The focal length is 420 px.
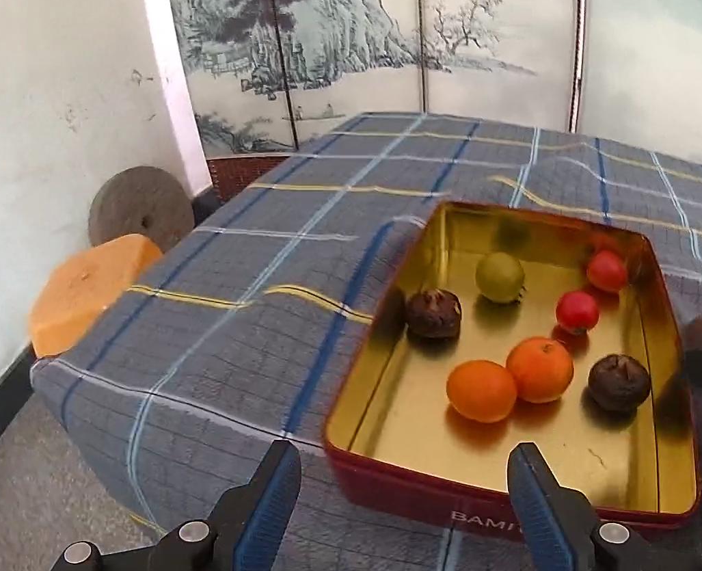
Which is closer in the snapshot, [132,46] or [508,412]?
[508,412]

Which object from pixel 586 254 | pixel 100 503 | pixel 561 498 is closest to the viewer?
pixel 561 498

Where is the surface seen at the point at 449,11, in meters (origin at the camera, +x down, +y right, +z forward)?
(-0.774, 0.242, 0.968)

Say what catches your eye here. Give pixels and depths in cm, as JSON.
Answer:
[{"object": "painted screen", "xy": [536, 13], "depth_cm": 78.8}, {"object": "orange block", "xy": [85, 293], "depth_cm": 72.4}, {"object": "round stone disc", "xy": [140, 211], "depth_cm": 146.5}]

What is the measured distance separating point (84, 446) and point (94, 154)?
4.762 feet

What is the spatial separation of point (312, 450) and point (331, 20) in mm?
1325

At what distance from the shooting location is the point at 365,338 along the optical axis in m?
0.22

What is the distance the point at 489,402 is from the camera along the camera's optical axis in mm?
204

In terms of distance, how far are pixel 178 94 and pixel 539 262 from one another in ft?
5.59

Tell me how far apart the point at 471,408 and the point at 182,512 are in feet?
0.59

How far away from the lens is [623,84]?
2.463 ft

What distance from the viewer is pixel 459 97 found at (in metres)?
1.10

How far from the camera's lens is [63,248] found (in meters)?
1.28

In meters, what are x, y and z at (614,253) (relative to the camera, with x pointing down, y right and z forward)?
(-0.031, 0.208, 0.288)

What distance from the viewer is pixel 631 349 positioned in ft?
0.81

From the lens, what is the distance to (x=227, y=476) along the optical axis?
0.21 m

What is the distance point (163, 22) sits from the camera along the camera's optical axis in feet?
4.38

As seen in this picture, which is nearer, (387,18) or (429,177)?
(429,177)
